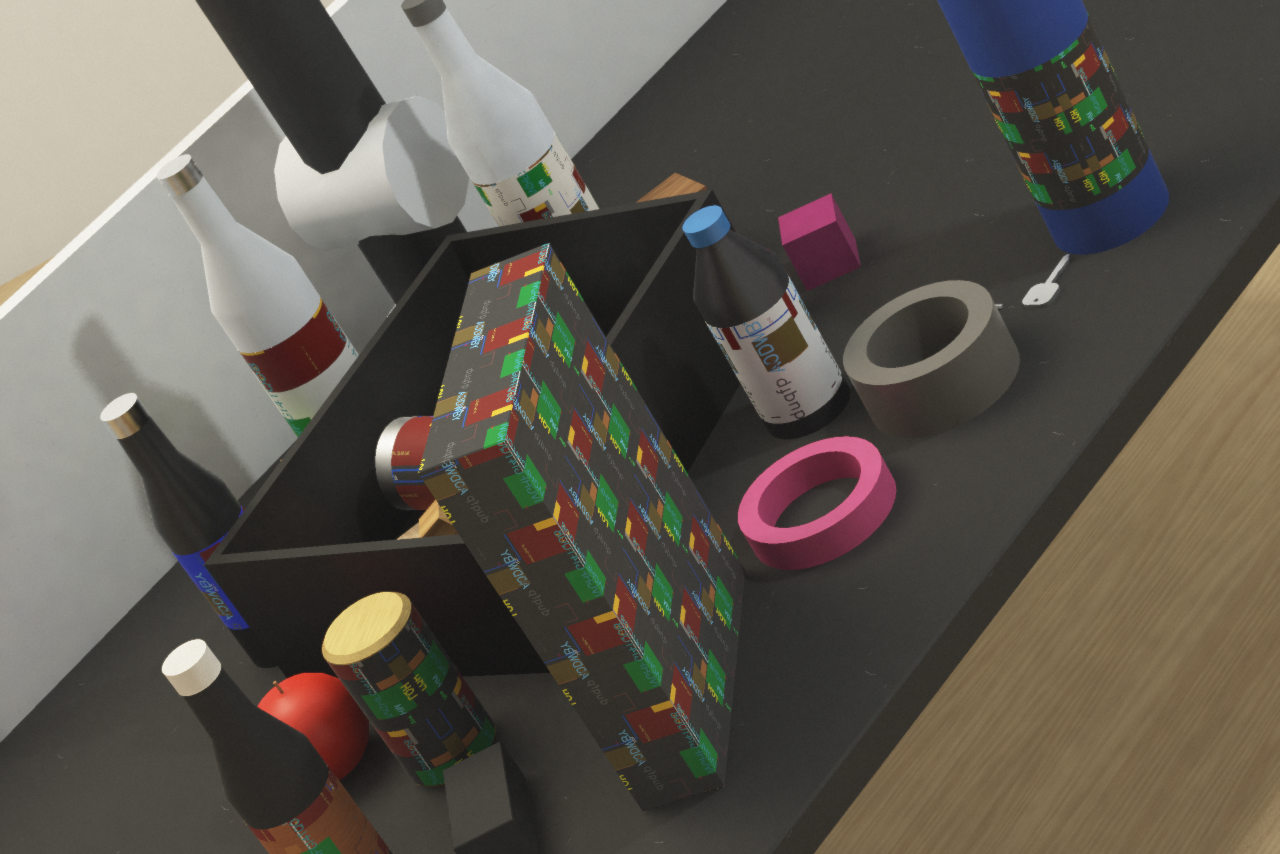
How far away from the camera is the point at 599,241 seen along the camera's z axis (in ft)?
6.86

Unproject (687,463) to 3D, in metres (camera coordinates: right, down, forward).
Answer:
(0.034, 0.026, 1.963)

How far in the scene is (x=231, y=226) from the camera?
6.796 feet

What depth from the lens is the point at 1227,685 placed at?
2.50 m

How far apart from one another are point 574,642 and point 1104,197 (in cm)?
55.1

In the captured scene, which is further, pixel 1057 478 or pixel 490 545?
pixel 1057 478

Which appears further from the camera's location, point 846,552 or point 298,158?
point 298,158

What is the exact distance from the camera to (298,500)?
6.567ft

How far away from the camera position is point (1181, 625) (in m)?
2.60

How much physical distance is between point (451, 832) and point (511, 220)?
0.62m

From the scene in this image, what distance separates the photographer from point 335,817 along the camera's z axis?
65.15 inches

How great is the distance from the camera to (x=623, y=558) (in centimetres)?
163.1

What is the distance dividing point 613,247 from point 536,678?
0.39 m

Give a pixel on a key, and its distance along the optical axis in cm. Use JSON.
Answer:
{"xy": [1046, 289], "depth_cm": 192.0}

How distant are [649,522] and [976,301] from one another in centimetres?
31.7

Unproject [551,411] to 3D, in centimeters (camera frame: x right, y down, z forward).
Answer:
(-5.2, -0.9, 160.3)

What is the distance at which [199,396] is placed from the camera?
2243mm
